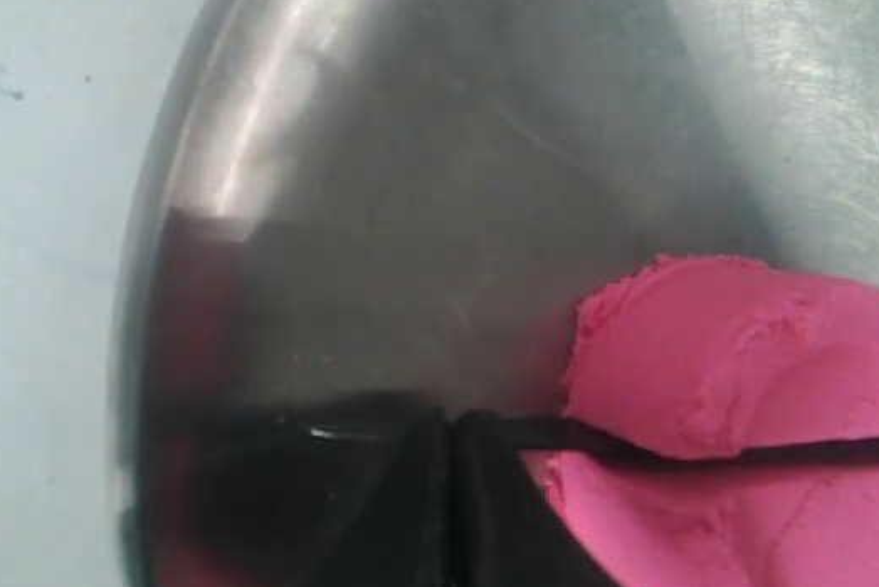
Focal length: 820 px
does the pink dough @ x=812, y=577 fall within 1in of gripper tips no
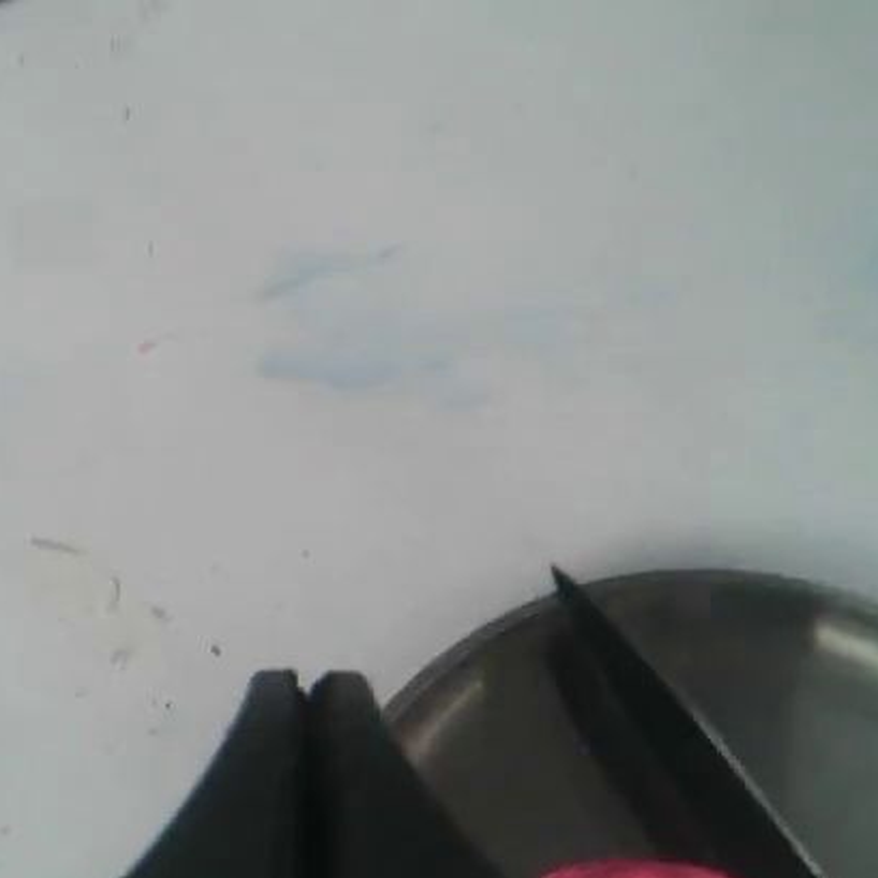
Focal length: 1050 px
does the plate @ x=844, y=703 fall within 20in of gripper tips yes
